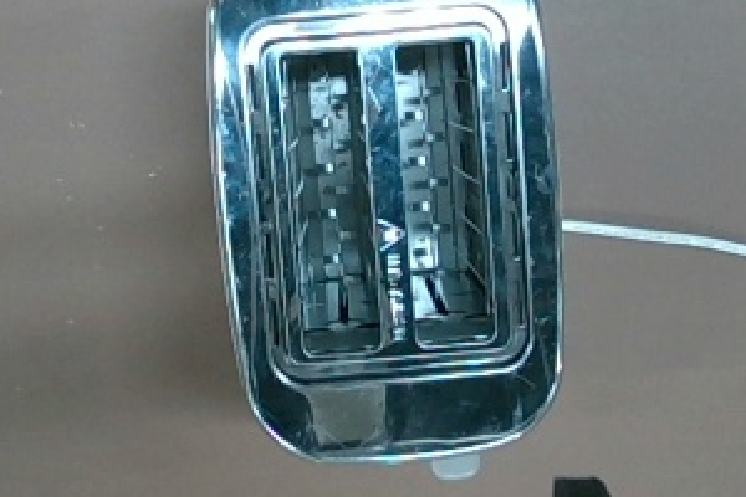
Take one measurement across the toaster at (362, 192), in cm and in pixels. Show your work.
Real size ≈ 15.4 cm
Opposite edges: (216, 209), (555, 170)
Size in the image = √((555 - 216)² + (209 - 170)²) = 341 px
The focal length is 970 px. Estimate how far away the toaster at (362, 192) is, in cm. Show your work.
Distance from the camera = focal length · real size / size in the image = 970 · 15.4 / 341 = 43.8 cm
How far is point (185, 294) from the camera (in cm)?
61.9
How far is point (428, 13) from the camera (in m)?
0.42
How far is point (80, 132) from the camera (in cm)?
61.1
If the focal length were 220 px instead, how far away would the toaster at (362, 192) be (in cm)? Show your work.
Distance from the camera = focal length · real size / size in the image = 220 · 15.4 / 341 = 9.9 cm
